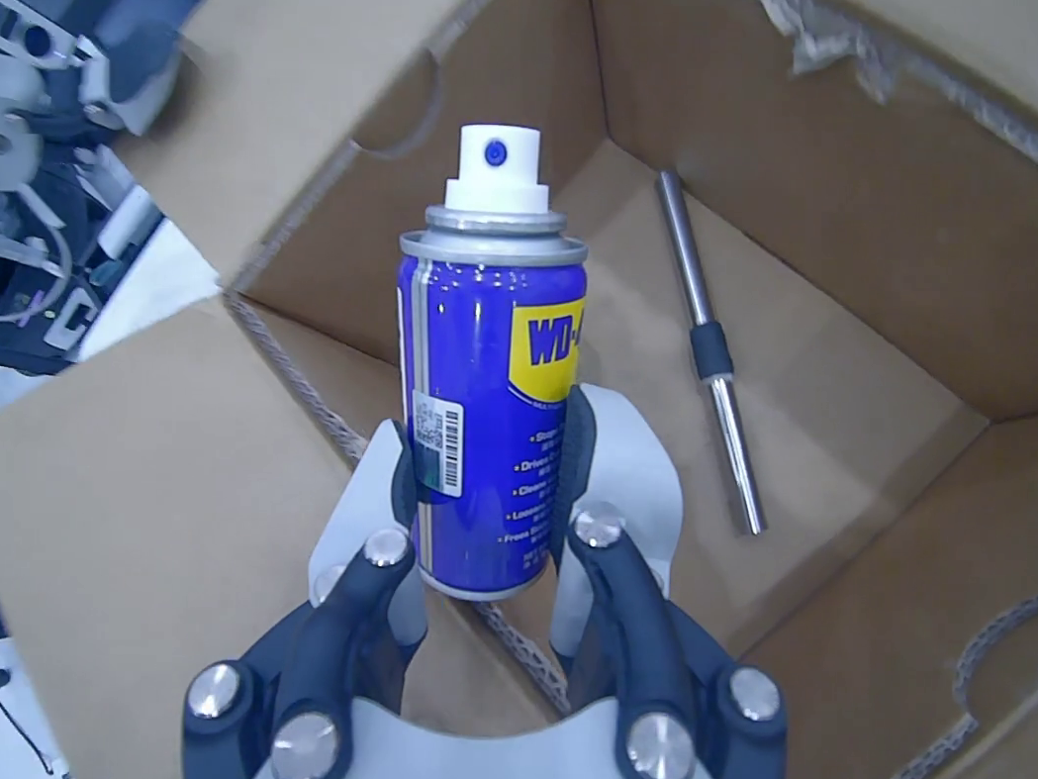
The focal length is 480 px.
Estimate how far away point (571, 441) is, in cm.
11.3
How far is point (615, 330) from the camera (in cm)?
31.4
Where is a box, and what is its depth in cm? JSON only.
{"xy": [904, 135], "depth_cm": 15.5}
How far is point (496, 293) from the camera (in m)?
0.09
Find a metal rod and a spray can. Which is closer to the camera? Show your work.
Metal rod: at (711, 356), depth: about 27.9 cm
Spray can: at (492, 283), depth: about 9.2 cm
Comparison: 9.2 < 27.9
Answer: spray can
